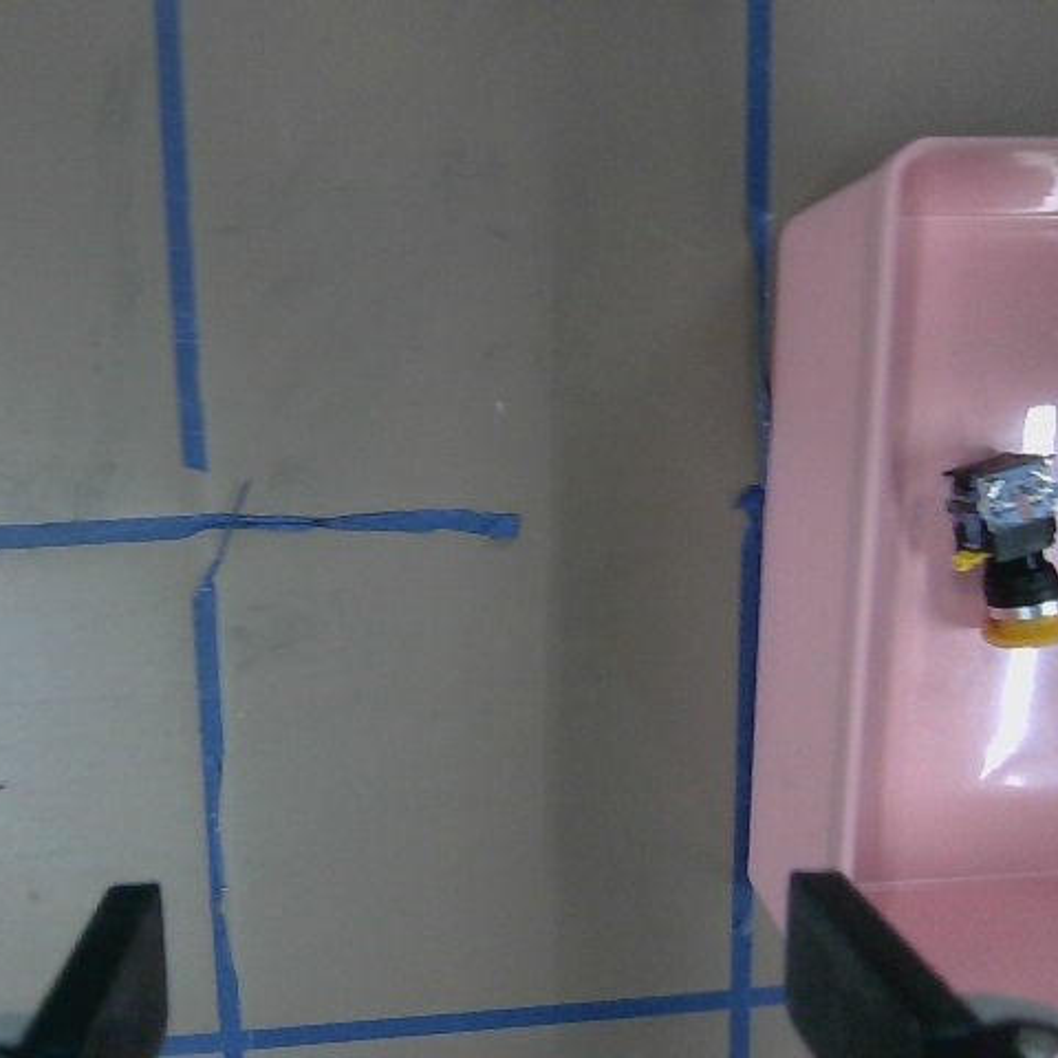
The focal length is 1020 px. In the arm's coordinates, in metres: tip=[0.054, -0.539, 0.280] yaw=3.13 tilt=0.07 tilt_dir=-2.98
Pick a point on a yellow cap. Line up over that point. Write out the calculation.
Yellow cap: at (1045, 629)
Where the gripper would land: (383, 609)
Error right in the picture ≈ 0.272 m
Error up in the picture ≈ -0.014 m
Picture right, in the arm's axes = (cos(yaw), sin(yaw)) = (cos(3.13), sin(3.13)) = (-1.000, 0.012)
Picture up, in the arm's axes = (-sin(yaw), cos(yaw)) = (-0.012, -1.000)
Move = error right × picture right + error up × picture up = 0.272 × (-1.000, 0.012) + (-0.014) × (-0.012, -1.000) = (-0.272, 0.017) m
New position = tip + move = (0.054, -0.539) + (-0.272, 0.017) = (-0.218, -0.522) m
Length of the move = √((-0.272)² + 0.017²) = 0.273 m
Lined up to begin with (within 0.02 m)? 0.273 ≥ 0.02, so no
